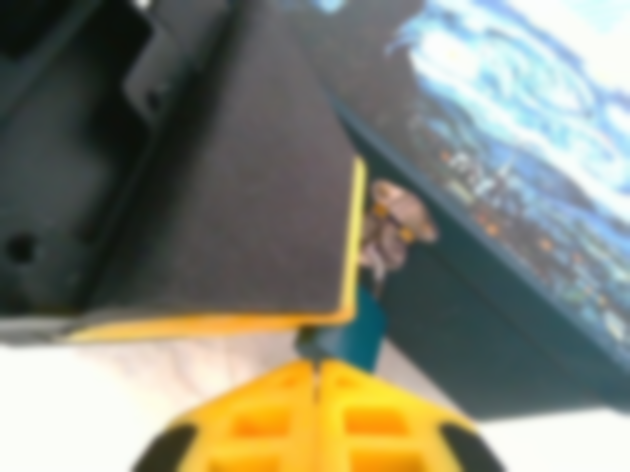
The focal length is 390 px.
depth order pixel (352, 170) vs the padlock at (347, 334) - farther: padlock at (347, 334)
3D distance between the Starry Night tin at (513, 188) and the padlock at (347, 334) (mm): 62
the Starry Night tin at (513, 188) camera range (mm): 109
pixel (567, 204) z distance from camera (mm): 112
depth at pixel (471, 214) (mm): 98
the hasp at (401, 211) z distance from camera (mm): 104
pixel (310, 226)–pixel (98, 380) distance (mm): 101
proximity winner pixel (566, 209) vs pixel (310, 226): pixel (310, 226)
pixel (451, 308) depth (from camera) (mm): 120
